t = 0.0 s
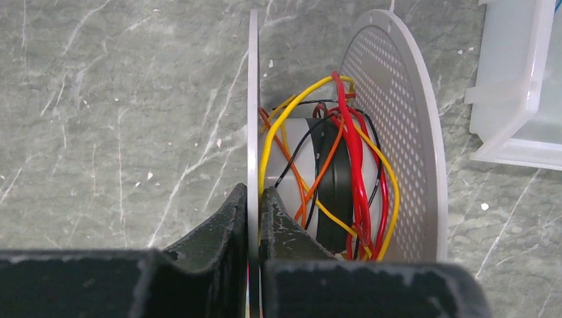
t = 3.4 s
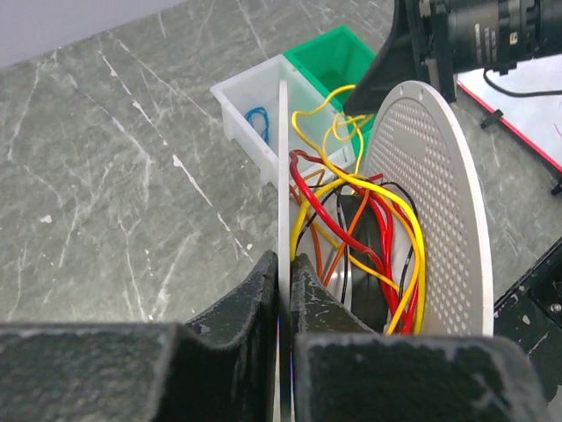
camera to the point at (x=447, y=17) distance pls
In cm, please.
about 25.0 centimetres

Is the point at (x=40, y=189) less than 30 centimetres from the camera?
no

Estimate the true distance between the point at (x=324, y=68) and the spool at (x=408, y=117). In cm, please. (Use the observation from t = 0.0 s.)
about 17.5 centimetres

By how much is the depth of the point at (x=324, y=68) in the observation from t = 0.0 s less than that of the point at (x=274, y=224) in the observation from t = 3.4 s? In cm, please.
20.7 centimetres

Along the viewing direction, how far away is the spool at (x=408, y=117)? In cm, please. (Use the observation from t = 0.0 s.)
about 14.7 centimetres

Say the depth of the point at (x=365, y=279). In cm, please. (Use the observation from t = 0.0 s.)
about 3.4 centimetres

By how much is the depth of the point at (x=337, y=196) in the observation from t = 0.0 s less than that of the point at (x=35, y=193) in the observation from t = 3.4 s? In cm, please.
33.2 centimetres

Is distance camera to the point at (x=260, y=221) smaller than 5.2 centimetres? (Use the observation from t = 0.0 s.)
no

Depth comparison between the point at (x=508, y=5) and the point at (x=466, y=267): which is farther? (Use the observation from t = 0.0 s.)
the point at (x=466, y=267)

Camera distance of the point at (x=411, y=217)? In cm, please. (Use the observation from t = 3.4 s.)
about 16.0 centimetres

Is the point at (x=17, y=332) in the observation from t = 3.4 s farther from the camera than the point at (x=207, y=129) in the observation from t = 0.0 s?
no

